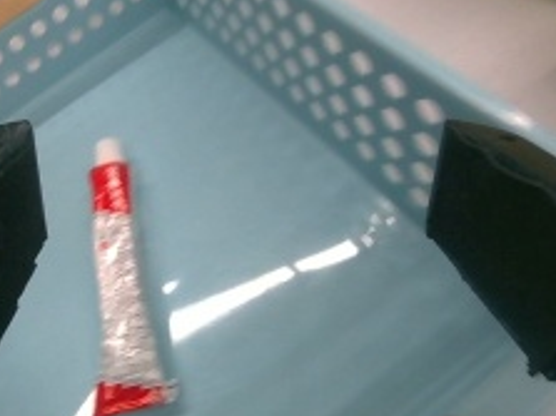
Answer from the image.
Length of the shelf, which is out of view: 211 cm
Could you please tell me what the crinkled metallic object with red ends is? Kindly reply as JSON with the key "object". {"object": "tube"}
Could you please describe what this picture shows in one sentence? A red-and-silver tube with a white cap lies in a light blue plastic basket with perforated sides, with dark gripper fingers visible at the left and right edges.
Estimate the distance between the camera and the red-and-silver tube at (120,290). About 21.6 cm
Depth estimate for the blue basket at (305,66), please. About 21.9 cm
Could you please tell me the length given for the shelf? 211 cm
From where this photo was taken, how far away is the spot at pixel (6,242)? About 8.5 cm
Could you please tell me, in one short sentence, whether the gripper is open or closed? The gripper is open.
